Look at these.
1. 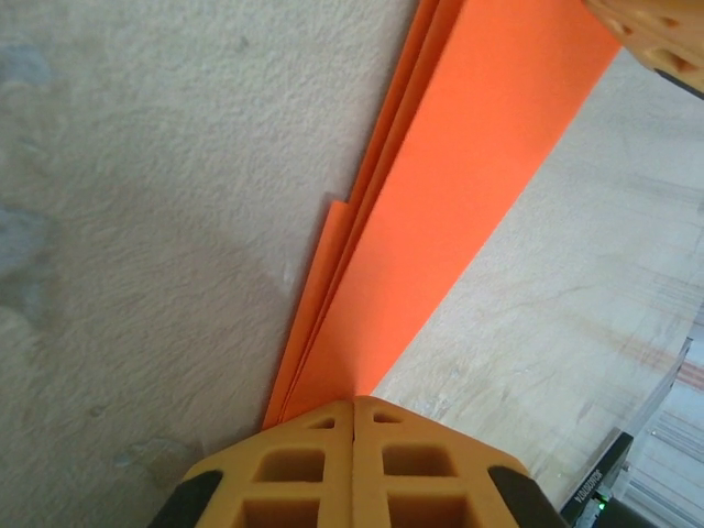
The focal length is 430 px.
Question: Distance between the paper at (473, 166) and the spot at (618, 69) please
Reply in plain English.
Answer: Around 7.5 centimetres.

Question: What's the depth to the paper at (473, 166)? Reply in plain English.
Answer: It's 9.1 centimetres away.

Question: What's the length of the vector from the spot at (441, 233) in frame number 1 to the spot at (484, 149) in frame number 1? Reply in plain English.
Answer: That's roughly 2.0 centimetres.

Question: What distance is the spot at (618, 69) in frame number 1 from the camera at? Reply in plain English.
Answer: Close to 12.7 centimetres.

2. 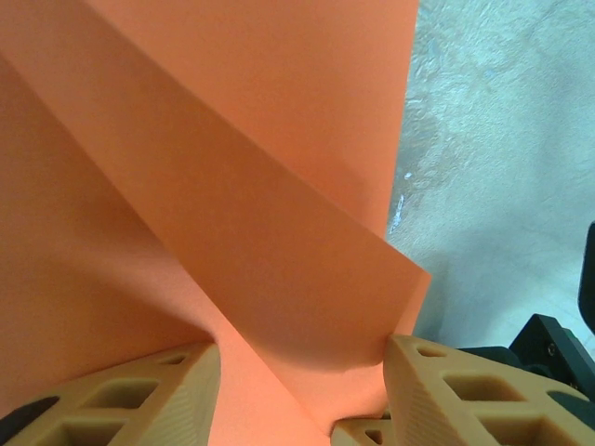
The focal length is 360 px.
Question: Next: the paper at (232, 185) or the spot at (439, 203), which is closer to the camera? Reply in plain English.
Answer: I'd say the paper at (232, 185).

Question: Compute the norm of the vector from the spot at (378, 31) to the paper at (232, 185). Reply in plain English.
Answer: Approximately 4.6 centimetres.

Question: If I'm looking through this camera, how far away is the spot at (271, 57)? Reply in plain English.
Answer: It's about 6.8 centimetres away.

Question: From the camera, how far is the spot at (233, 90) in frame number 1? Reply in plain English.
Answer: Looks like 5.5 centimetres.

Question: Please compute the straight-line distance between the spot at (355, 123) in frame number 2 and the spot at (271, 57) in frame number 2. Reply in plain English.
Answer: I get 2.6 centimetres.

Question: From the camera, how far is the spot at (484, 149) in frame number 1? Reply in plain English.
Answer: Approximately 9.1 centimetres.

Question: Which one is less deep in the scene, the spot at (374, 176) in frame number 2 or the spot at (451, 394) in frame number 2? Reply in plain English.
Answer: The nearer one is the spot at (451, 394) in frame number 2.

